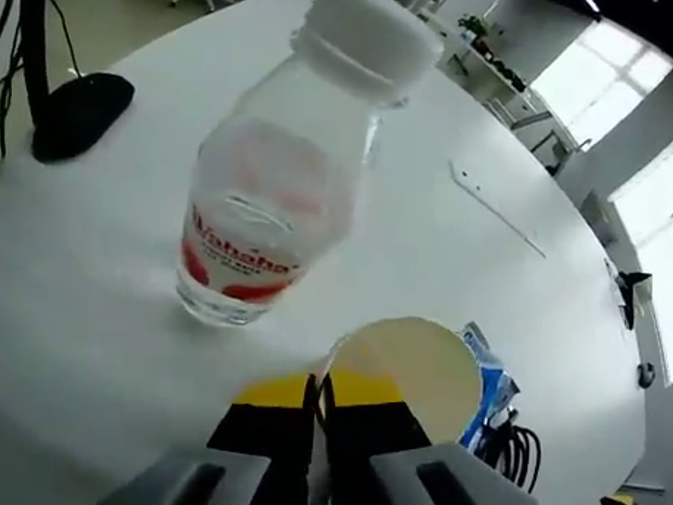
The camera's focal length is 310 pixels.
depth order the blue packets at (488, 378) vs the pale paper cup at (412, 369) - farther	The blue packets.
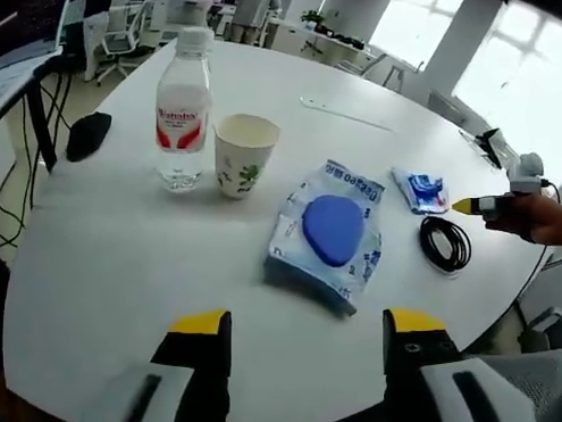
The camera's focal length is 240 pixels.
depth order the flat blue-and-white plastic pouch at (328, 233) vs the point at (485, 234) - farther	The point at (485, 234).
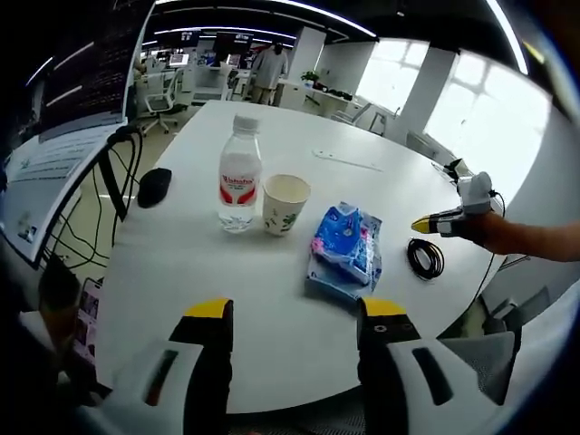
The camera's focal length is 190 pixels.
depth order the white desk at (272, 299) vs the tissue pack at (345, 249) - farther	The tissue pack.
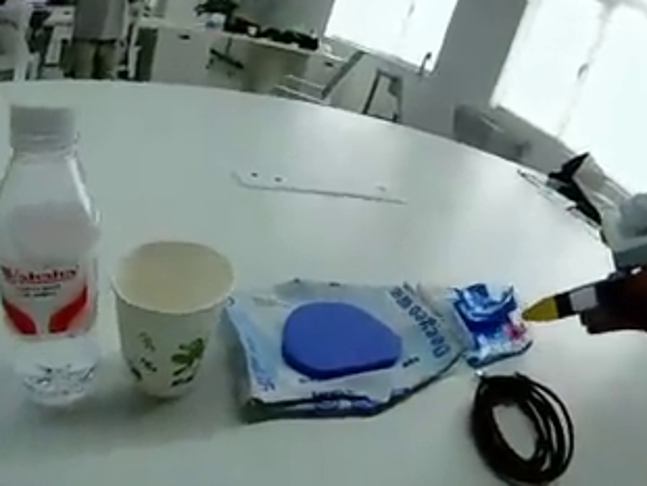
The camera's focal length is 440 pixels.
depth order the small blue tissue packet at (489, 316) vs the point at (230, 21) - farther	The point at (230, 21).
